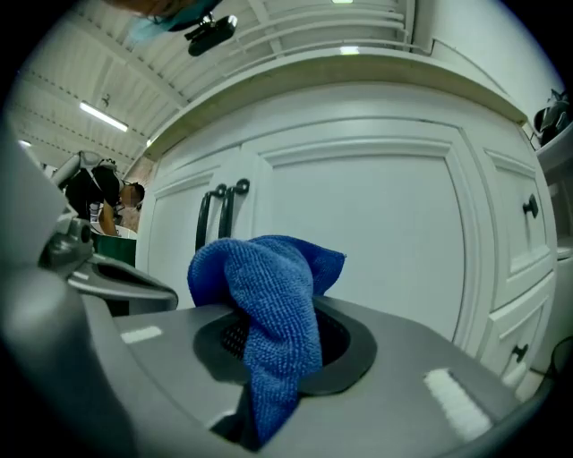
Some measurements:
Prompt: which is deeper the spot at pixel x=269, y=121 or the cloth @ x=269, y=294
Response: spot at pixel x=269, y=121

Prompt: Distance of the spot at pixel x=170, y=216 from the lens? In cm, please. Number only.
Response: 19.9

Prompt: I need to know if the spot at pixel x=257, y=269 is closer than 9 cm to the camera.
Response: Yes

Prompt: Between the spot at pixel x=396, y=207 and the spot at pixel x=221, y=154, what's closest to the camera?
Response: spot at pixel x=396, y=207

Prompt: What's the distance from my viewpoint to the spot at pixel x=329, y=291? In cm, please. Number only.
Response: 10.4

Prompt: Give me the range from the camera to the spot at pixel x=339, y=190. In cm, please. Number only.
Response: 11.4

